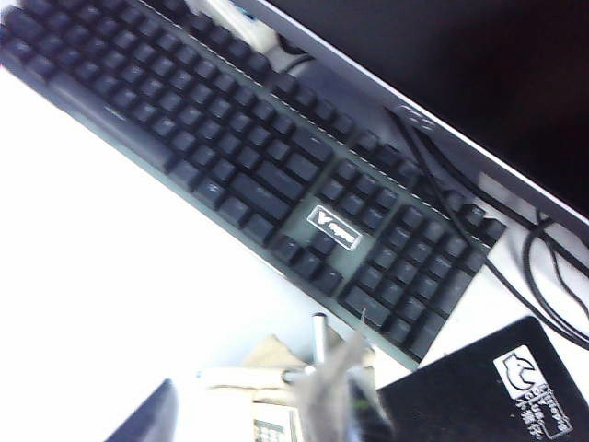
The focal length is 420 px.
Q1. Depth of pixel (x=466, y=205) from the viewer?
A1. about 32.9 cm

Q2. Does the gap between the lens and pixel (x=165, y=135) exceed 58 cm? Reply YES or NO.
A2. NO

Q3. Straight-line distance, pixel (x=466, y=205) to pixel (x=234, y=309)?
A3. about 20.1 cm

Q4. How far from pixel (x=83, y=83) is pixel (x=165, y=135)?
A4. about 8.0 cm

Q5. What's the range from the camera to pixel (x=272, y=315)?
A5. about 34.0 cm

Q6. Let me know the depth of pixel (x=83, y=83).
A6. about 33.5 cm

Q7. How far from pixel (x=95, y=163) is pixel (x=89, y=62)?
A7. about 8.1 cm

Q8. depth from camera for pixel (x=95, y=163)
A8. about 35.1 cm

